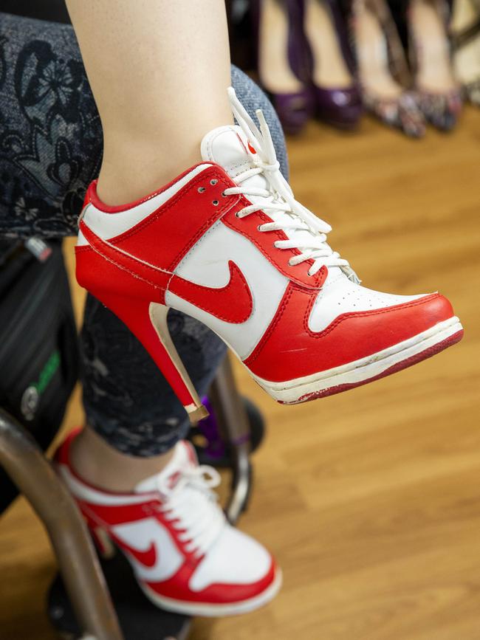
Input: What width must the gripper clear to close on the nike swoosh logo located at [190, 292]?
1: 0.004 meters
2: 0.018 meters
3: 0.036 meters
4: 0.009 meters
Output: 3: 0.036 meters
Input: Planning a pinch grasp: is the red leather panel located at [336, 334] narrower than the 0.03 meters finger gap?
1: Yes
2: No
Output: 2: No
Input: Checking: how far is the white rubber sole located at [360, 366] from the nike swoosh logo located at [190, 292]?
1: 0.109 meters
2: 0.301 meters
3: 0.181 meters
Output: 1: 0.109 meters
